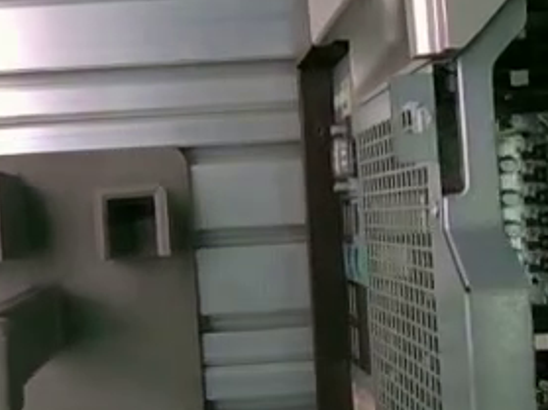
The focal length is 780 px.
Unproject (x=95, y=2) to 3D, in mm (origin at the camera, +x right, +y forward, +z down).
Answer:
(-85, 362, -96)

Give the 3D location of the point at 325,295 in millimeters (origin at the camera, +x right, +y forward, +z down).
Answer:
(22, 353, 40)

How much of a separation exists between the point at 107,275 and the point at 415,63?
0.605 ft

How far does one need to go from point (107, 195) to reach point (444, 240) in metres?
0.153

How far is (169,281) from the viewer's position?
0.358 metres

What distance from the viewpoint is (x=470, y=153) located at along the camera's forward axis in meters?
0.220

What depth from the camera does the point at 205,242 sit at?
366 millimetres

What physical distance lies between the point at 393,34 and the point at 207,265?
16.0 centimetres

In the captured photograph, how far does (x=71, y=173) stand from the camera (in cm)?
35.4

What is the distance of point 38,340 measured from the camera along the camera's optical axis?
28.4 cm

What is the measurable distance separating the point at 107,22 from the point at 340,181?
0.133 meters

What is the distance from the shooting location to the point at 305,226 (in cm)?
37.1

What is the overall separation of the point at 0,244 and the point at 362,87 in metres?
0.159

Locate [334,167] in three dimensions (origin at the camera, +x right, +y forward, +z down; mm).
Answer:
(26, 346, -16)

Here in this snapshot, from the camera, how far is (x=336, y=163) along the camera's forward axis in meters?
0.342

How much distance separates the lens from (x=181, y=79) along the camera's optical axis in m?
0.366

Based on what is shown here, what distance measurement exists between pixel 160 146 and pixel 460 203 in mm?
181

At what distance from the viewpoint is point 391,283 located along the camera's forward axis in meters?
0.279
